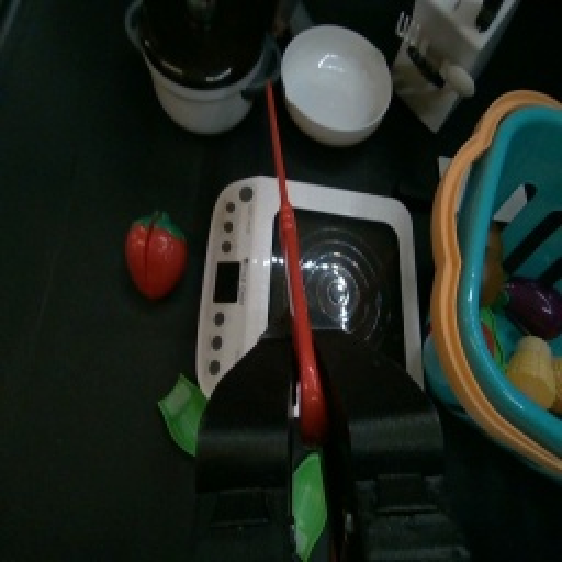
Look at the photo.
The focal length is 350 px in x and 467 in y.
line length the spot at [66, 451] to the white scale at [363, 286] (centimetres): 25
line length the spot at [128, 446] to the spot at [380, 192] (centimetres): 30
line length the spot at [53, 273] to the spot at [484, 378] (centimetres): 33
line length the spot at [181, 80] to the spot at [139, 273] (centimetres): 14
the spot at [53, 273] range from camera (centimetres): 29
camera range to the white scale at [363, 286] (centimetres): 30
